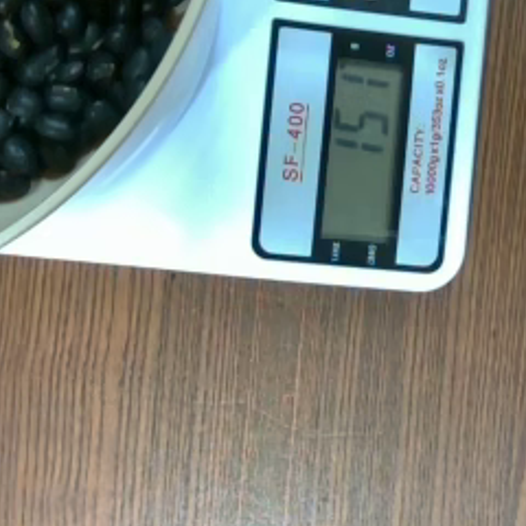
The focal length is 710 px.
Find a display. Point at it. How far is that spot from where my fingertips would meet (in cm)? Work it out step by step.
Where the fingertips would meet: at (329, 466), depth ≈ 9.5 cm
Display: at (369, 84), depth ≈ 20.3 cm
Forward = object depth - fingertip depth = 20.3 - 9.5 = 10.8 cm
Right of the fingertips ≈ 1.0 cm
Down from the fingertips ≈ -7.1 cm
Straight-line distance = sqrt(forward^2 + right^2 + down^2) = sqrt(10.8^2 + 1.0^2 + (-7.1)^2) = 13.0 cm
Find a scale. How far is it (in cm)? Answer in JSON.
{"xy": [301, 183], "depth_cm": 20.2}
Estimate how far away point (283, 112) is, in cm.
20.1
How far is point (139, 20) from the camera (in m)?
0.179
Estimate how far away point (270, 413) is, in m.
0.223
